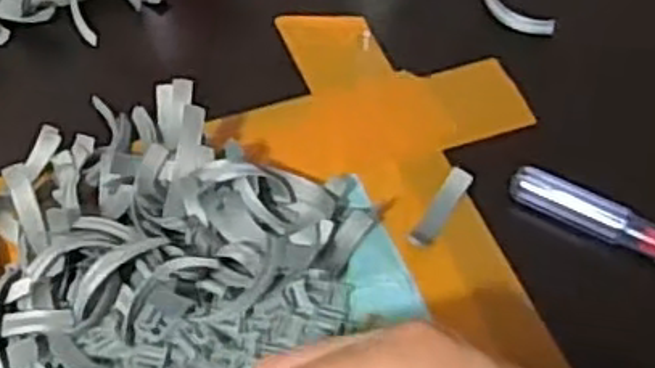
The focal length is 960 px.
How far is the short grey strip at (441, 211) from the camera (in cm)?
41.8
